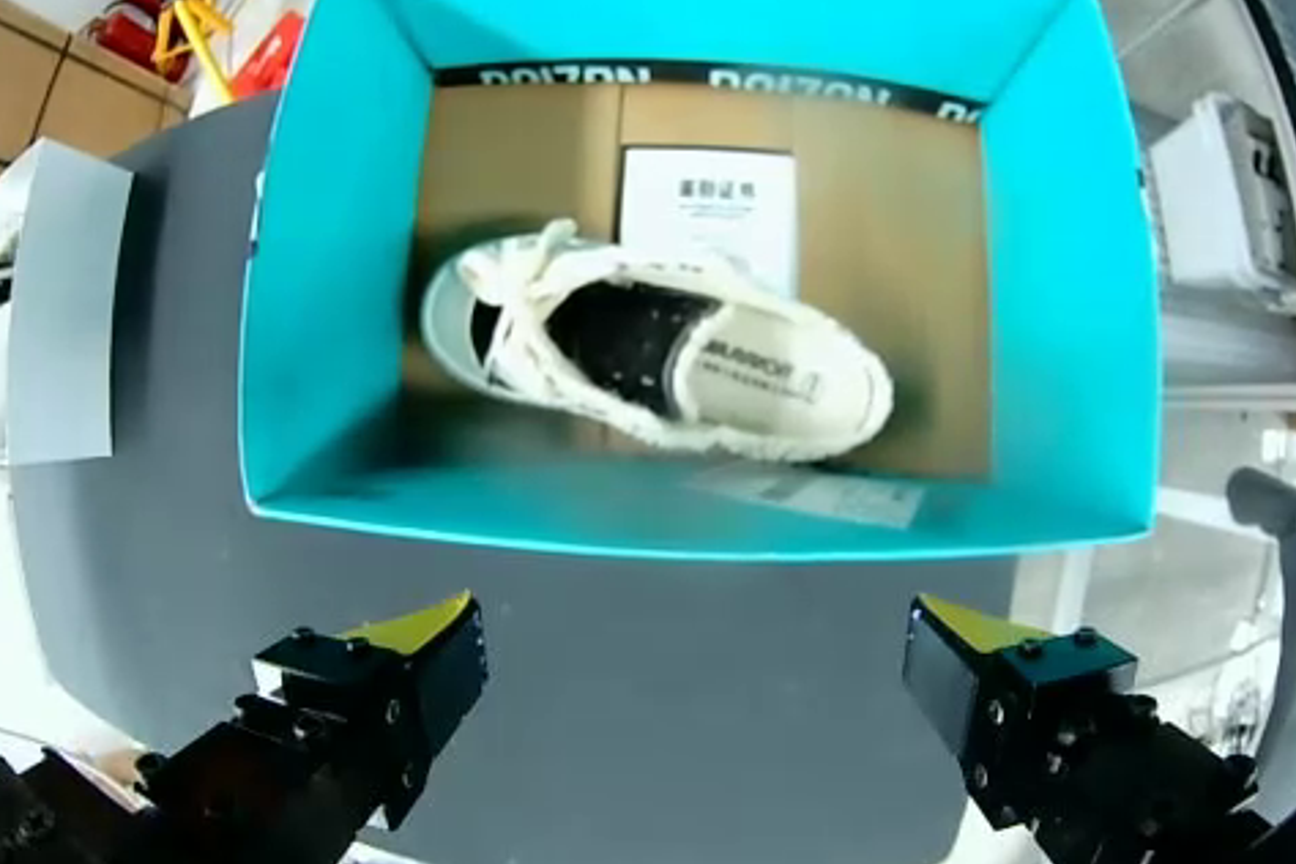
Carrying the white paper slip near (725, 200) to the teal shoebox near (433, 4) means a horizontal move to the left in the frame.
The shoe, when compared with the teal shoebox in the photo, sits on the right.
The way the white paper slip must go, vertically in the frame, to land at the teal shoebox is up.
